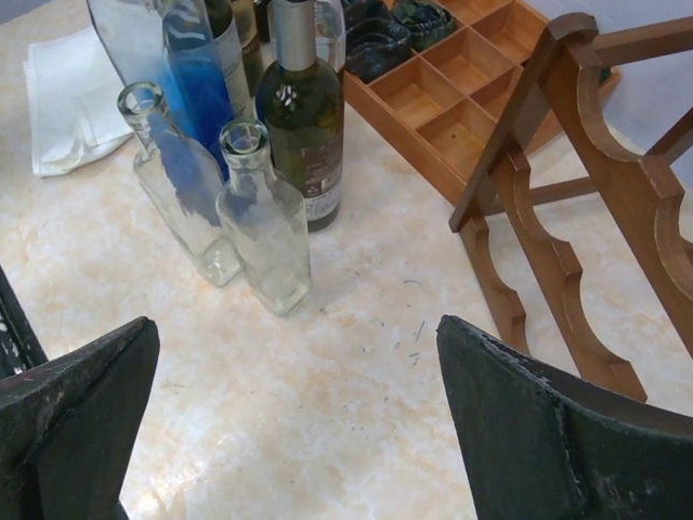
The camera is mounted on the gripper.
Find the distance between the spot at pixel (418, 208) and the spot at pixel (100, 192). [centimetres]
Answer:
38.5 cm
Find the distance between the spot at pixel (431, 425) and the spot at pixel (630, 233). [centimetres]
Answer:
26.0 cm
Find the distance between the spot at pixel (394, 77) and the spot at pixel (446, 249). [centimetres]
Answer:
22.8 cm
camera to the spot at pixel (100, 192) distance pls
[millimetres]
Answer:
550 mm
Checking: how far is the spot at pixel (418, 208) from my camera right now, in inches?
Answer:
21.9 in
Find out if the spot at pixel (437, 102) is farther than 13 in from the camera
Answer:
yes
